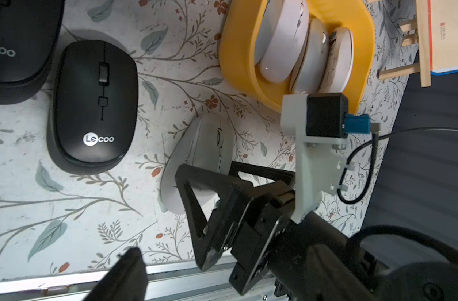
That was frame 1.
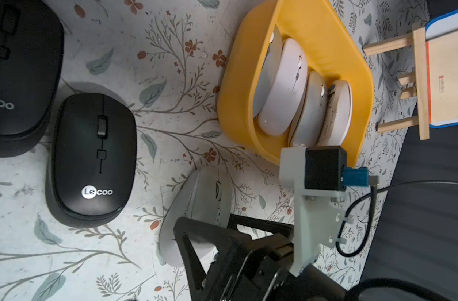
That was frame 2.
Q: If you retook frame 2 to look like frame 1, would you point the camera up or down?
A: down
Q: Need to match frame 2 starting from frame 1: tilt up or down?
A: up
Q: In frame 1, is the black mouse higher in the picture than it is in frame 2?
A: yes
